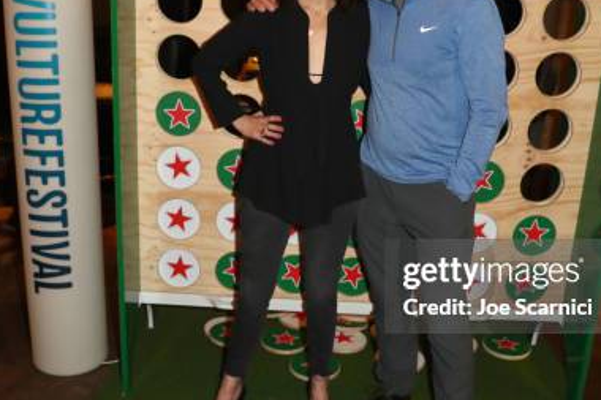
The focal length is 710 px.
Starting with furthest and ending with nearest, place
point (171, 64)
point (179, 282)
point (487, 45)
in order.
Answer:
point (171, 64), point (179, 282), point (487, 45)

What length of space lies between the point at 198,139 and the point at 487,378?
4.47 ft

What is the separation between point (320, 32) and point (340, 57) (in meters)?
0.09

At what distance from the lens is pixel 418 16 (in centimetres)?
175

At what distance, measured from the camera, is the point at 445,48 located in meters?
1.74

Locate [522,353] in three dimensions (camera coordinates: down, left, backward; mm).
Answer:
(598, -868, -2797)

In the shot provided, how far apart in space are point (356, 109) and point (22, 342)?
5.28 feet

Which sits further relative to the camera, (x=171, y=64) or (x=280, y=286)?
(x=171, y=64)

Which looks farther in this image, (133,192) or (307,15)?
(133,192)

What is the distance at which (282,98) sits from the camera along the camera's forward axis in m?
1.87

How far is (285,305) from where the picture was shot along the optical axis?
8.47 ft

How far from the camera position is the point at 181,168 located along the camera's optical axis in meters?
2.40

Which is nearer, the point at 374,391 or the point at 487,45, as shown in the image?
the point at 487,45

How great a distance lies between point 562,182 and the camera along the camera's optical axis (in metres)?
2.39

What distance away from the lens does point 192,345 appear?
2.78 m

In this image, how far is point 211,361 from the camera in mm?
2676

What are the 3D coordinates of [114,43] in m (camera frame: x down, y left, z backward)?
(-0.46, 0.54, -2.06)

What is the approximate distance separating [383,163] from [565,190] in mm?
807

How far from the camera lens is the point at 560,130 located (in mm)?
4473

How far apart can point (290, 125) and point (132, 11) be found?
677 millimetres

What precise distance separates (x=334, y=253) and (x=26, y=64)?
1.13m

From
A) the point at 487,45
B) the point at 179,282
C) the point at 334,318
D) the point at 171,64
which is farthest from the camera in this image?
the point at 171,64

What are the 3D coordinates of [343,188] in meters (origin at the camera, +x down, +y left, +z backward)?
(-0.03, -0.12, -1.93)
